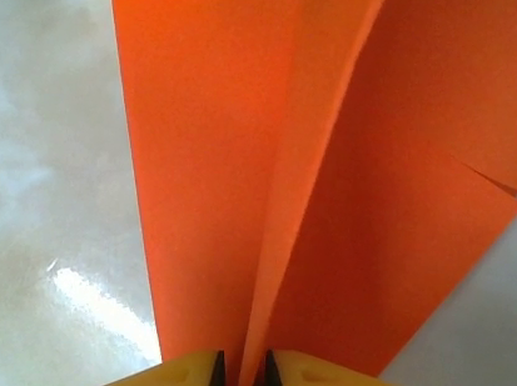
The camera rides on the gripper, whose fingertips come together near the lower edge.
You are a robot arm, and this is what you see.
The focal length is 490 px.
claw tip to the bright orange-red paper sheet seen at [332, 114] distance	5.1 centimetres
